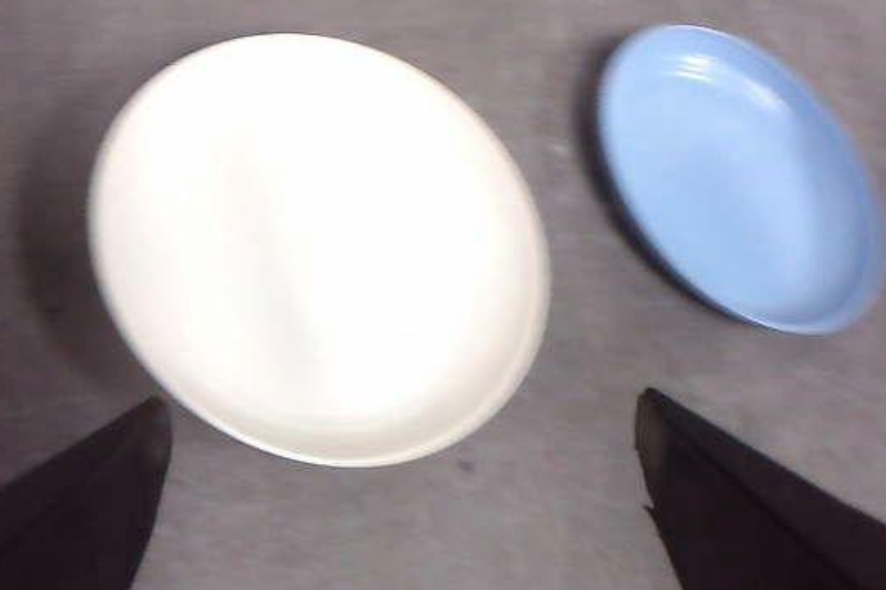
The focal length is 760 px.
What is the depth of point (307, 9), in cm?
41.1
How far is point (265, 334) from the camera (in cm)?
33.0
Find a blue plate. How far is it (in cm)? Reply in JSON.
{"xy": [741, 176], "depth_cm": 48.1}
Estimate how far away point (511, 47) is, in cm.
45.6
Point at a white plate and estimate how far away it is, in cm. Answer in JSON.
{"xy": [319, 248], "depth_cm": 35.7}
